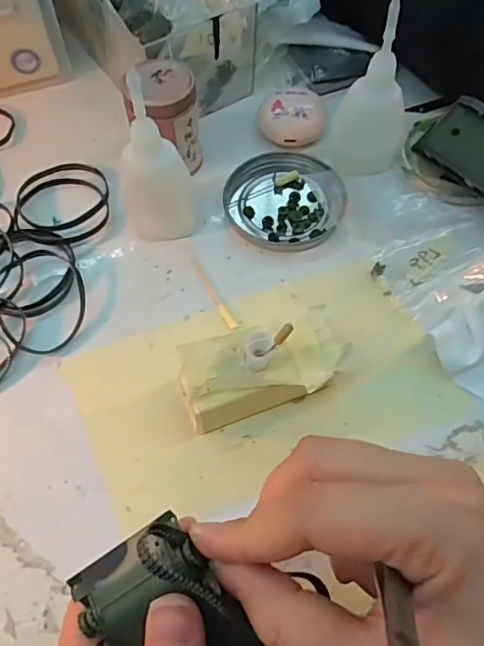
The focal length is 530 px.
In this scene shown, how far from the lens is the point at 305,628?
0.155 metres

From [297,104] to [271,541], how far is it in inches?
11.95

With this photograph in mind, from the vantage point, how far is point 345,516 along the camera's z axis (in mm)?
153

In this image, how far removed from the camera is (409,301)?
0.311 meters

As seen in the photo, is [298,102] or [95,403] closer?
[95,403]

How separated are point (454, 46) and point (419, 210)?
4.79 inches

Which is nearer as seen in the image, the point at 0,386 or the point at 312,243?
the point at 0,386

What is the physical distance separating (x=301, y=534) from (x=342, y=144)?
26.8 centimetres

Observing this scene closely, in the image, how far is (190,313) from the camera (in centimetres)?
31.6

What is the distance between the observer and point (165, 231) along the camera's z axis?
1.102 feet

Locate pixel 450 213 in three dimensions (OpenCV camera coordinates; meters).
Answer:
(0.132, -0.070, 0.335)

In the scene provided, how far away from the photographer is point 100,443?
0.277 meters

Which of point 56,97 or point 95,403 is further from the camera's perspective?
point 56,97

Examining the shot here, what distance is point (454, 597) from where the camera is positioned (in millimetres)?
141

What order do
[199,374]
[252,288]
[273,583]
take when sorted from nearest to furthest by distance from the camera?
[273,583]
[199,374]
[252,288]

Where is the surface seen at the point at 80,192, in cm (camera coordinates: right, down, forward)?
(-11.0, -8.9, 36.1)

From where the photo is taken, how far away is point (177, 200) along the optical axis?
317 millimetres

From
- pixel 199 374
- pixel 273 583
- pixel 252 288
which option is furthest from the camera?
pixel 252 288

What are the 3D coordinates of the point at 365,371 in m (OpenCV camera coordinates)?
(0.068, 0.027, 0.290)

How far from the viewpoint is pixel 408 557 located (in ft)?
0.476

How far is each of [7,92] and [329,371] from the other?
0.338 m

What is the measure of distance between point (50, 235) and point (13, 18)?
162 mm

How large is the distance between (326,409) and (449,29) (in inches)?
10.75
